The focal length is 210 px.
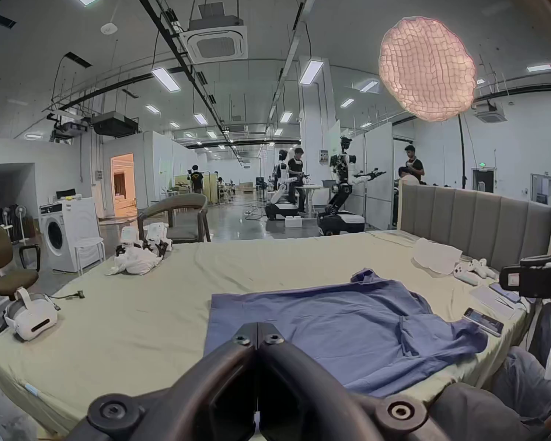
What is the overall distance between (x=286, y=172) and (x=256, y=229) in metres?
1.42

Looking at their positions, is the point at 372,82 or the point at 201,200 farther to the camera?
the point at 372,82

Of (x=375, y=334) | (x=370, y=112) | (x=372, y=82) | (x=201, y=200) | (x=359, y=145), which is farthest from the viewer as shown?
(x=370, y=112)

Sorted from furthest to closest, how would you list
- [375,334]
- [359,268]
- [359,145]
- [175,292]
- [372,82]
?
[372,82], [359,145], [359,268], [175,292], [375,334]

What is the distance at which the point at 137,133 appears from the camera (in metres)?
6.05

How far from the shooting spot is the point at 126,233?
0.99 metres

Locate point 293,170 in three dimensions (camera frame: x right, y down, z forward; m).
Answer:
(0.404, -1.103, 4.503)

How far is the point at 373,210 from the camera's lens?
3533mm

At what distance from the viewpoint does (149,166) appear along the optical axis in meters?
6.28

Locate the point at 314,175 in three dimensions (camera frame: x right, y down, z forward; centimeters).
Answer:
(121.1, -138.1, 630.4)

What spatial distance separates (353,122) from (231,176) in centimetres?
570.6

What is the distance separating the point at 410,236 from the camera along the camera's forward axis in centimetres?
126.0

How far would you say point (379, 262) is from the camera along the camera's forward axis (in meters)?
0.87

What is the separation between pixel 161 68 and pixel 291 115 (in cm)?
509.8

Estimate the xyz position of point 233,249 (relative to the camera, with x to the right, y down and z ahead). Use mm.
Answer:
(-227, 157, 1098)

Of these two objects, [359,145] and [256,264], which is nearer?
[256,264]

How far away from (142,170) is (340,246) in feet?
24.43

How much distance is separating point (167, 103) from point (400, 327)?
8.95 metres

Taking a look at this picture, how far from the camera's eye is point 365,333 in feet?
1.42

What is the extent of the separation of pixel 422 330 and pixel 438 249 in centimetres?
58.5

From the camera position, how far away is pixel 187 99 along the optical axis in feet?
21.50

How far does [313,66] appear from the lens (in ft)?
12.16

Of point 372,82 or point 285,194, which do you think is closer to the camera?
point 285,194
